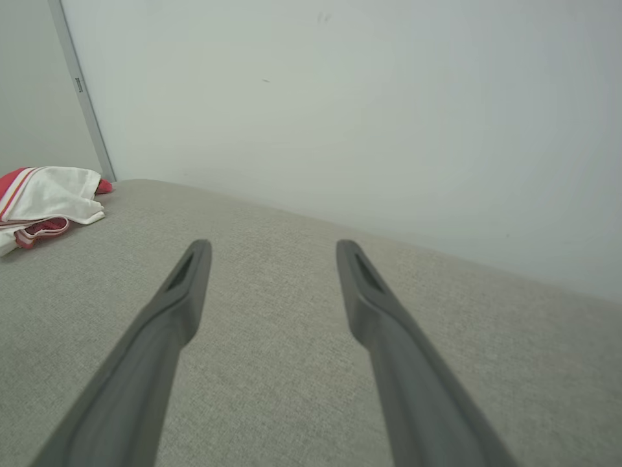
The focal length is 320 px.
So how far away from us is the surface at <52, 155> in this picture? Tell me briefly.
The depth is 782 mm.
depth from camera for the surface at <337, 164>
Tell me briefly.
Estimated at 573 mm.
Compute the depth of the surface at <245, 197> in camera coordinates. Tell me briefly.
It's about 712 mm away.
Which object, the surface at <91, 255> or the surface at <326, 39>, has more distance to the camera? Tell me briefly.
It would be the surface at <326, 39>.
Report the depth value at the surface at <101, 293>. Tell me briefly.
The depth is 299 mm.
Could you estimate how far the surface at <513, 301> is from the camera? Tell me briefly.
It's roughly 326 mm from the lens.
What's the length of the vector from the surface at <91, 255> to the surface at <245, 197>? Tell me briefly.
That's roughly 393 mm.
